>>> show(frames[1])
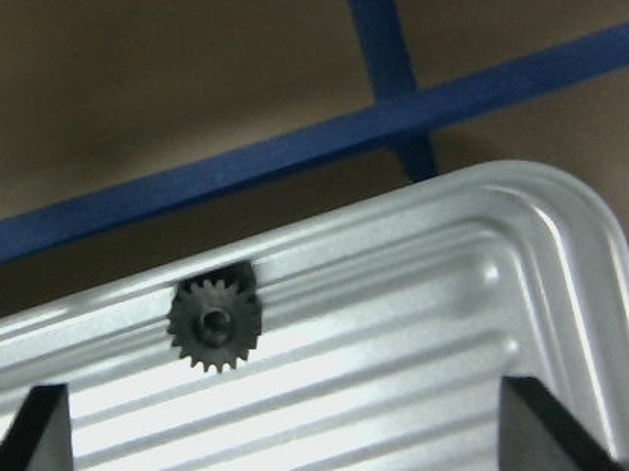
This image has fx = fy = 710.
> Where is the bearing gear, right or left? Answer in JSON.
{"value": "left"}
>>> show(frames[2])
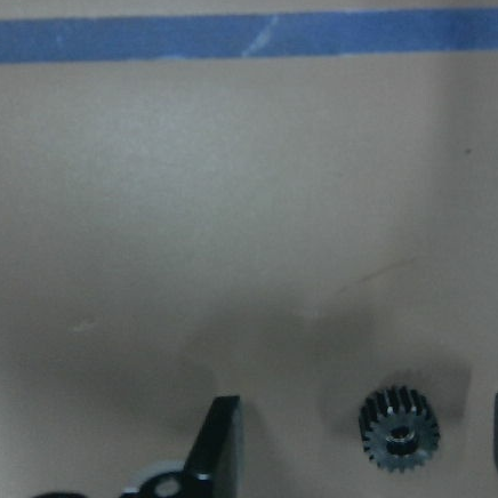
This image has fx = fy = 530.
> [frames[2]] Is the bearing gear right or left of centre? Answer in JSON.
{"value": "right"}
